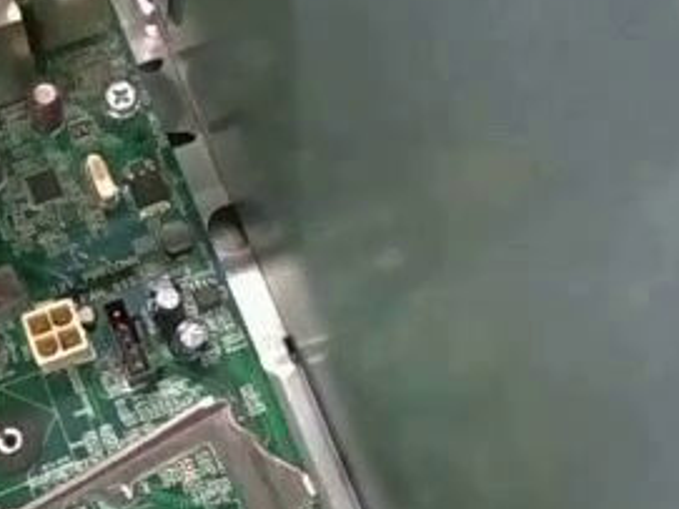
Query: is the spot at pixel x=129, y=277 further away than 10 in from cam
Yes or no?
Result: no
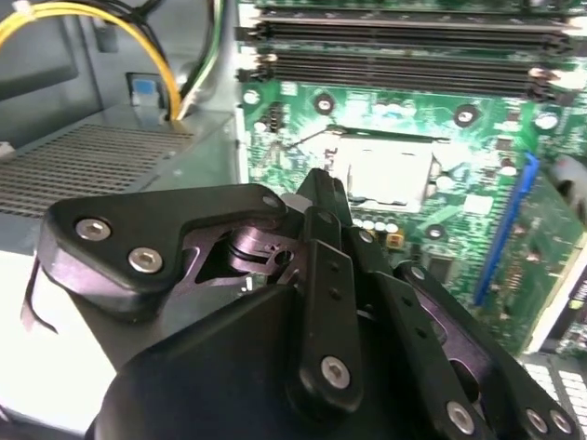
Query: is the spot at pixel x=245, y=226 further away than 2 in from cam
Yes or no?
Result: yes
